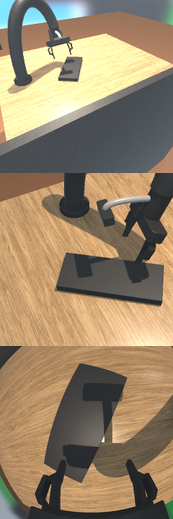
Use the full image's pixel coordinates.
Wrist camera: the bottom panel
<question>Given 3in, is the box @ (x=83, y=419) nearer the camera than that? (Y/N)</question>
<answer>N</answer>
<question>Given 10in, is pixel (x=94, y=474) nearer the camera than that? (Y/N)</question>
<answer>Y</answer>
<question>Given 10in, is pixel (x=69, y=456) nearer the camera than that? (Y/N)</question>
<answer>Y</answer>
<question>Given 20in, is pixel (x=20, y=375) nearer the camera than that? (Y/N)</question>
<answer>Y</answer>
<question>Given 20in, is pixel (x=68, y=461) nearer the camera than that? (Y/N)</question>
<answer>Y</answer>
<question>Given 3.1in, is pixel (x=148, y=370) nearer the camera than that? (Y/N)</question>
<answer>N</answer>
